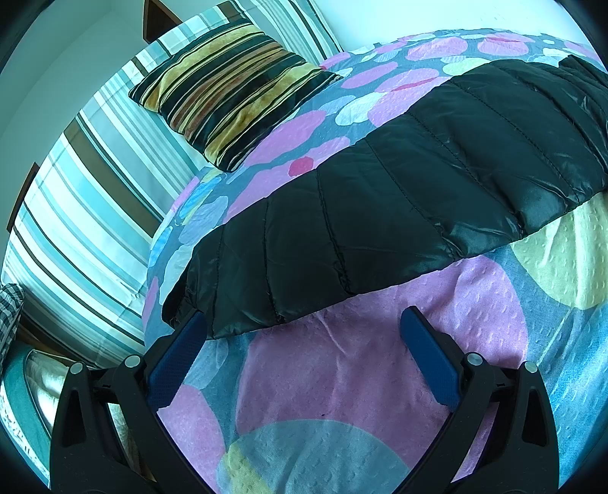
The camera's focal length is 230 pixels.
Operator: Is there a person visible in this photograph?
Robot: No, there is not.
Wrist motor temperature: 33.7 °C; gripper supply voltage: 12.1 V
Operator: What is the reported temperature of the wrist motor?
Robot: The wrist motor temperature is reported as 33.7 °C.
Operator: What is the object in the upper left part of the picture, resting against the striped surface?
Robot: A striped pillow
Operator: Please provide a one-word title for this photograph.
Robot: Bedroom
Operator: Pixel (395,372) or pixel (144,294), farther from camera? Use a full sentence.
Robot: Measured from the camera, the farther of pixel (395,372) and pixel (144,294) is pixel (144,294).
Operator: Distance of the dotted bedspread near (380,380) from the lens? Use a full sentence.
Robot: In camera coordinates, the dotted bedspread near (380,380) has a depth of 3.4 inches.
